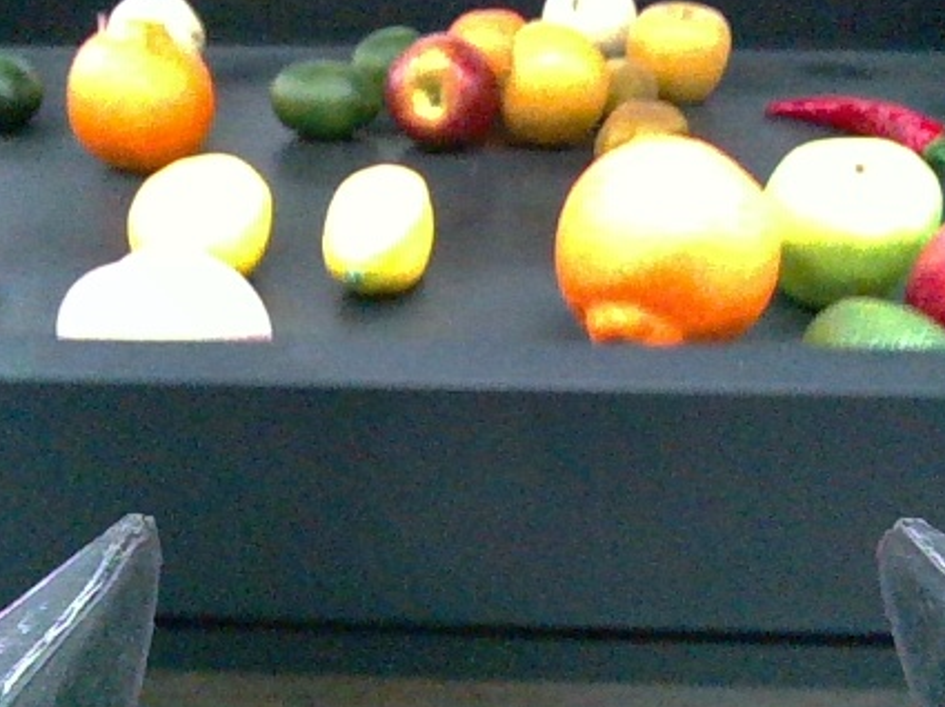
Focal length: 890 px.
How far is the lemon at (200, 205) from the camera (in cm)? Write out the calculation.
Real size ~ 7.0 cm
Endpoints: (137, 192), (272, 221)
Apparent size = sqrt((272 - 137)**2 + (221 - 192)**2) = 138 px
Distance from the camera = focal length * real size / apparent size = 890 * 7.0 / 138 = 45.1 cm
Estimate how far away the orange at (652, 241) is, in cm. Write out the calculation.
Real size ~ 8.9 cm
Endpoints: (556, 241), (779, 241)
Apparent size = 779 - 556 = 223 px
Distance from the camera = focal length * real size / apparent size = 890 * 8.9 / 223 = 35.5 cm
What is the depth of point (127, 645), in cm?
9.0
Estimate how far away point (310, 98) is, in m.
0.628
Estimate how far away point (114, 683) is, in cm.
8.8
